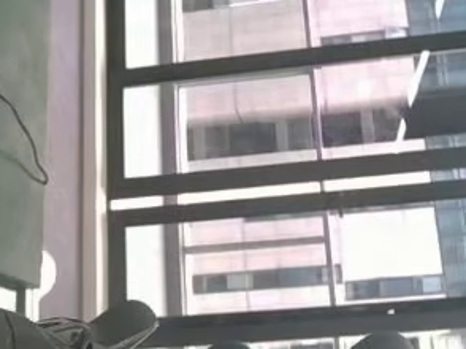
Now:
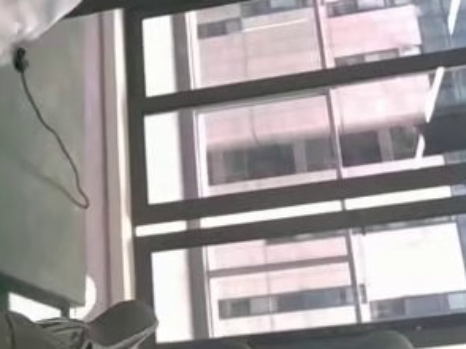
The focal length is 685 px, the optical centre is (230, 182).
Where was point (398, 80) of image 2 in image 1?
[383, 62]
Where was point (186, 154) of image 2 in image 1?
[166, 129]
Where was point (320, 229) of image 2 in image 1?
[299, 209]
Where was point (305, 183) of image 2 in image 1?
[284, 162]
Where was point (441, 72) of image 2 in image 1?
[426, 56]
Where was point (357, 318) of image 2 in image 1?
[331, 298]
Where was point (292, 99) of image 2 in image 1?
[276, 77]
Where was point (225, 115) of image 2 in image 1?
[208, 90]
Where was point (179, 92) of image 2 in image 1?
[161, 66]
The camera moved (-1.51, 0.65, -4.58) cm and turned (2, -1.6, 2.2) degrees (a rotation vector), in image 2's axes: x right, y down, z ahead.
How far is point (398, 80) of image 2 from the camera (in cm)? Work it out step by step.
In image 1: (383, 62)
Lens distortion: small
Corrected for the turn = (383, 62) rotated by (-2, 1.6, -2.2) degrees = (398, 80)
Disparity in x = 398 - 398 = 0 px, too small to triangulate
Estimated depth ~ 373.6 cm
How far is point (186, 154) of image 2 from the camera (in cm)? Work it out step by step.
In image 1: (166, 129)
Lens distortion: small
Corrected for the turn = (166, 129) rotated by (-2, 1.6, -2.2) degrees = (184, 155)
Disparity in x = 184 - 186 = -2 px, too small to triangulate
Estimated depth ~ 389.9 cm
